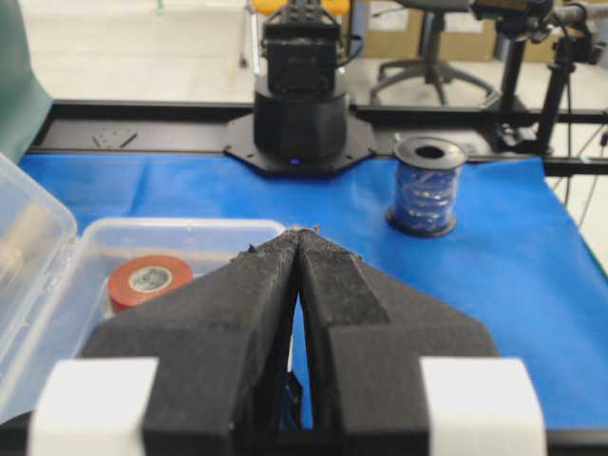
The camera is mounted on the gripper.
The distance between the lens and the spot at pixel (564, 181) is 84.0 centimetres.
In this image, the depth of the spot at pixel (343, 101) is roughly 73.2 centimetres.
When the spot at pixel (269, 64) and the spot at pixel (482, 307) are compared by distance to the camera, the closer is the spot at pixel (482, 307).
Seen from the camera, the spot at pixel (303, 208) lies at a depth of 66.3 centimetres.
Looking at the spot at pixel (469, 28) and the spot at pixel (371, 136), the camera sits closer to the spot at pixel (371, 136).
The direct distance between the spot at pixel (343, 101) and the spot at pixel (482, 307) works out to 31.0 centimetres.
